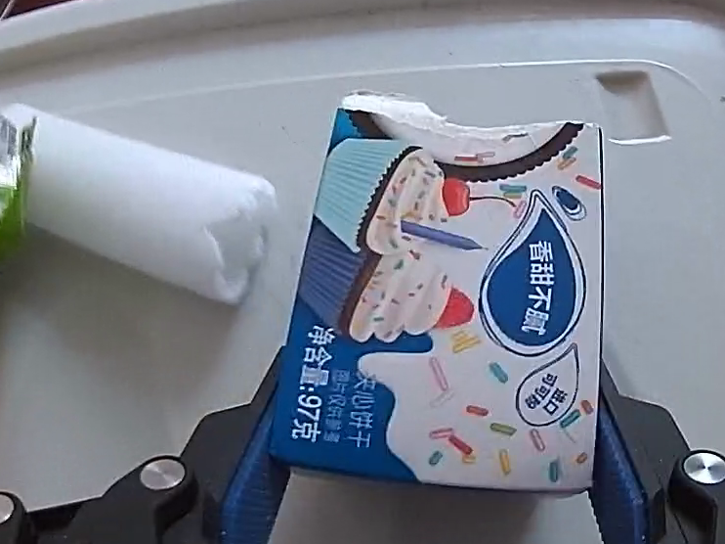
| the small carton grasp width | 2.1 inches |
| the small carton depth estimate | 4.0 inches |
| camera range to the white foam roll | 5.7 inches |
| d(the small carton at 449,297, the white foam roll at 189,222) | 3.1 inches |
